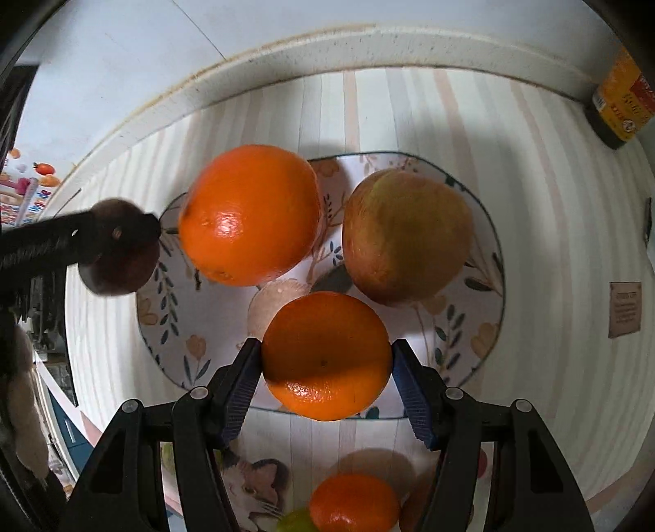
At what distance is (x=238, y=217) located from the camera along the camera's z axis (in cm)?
10.2

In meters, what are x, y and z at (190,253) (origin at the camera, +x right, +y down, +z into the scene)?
(-0.070, -0.013, 0.117)

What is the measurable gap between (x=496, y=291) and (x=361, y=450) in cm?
14.2

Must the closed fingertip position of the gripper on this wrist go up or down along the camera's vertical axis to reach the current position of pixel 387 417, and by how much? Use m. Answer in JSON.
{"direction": "down", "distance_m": 0.043}

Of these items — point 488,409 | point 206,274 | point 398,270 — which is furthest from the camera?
point 206,274

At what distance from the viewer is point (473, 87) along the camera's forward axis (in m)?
0.15

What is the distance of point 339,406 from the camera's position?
100mm

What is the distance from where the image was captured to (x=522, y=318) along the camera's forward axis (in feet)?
0.44

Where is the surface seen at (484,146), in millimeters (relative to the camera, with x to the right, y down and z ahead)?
(122, -102, 148)

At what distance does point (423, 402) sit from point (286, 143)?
20.2cm

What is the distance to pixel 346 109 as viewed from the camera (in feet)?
0.58

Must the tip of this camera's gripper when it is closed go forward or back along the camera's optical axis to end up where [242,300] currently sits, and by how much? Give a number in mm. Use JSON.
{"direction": "forward", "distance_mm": 48}

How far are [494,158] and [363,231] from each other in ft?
0.46

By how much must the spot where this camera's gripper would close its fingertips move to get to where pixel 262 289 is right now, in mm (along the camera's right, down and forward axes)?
(-46, -28, 44)

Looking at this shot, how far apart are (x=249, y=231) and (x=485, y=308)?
13.0cm

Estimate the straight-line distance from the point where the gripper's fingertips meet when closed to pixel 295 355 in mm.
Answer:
33

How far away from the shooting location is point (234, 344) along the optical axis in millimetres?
175

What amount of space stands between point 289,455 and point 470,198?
0.22 meters

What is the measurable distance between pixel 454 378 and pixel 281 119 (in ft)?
0.78

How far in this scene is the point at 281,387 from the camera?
103 millimetres

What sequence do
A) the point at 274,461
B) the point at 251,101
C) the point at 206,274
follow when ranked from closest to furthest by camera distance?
1. the point at 206,274
2. the point at 274,461
3. the point at 251,101

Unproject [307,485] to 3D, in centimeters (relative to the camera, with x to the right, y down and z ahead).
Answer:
(-1.6, 17.5, 16.1)

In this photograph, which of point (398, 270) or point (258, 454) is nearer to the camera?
point (398, 270)

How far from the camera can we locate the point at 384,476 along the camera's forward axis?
0.483ft

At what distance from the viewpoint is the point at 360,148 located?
0.564 feet

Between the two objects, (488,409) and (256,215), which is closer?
(488,409)

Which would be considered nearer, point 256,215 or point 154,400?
point 256,215
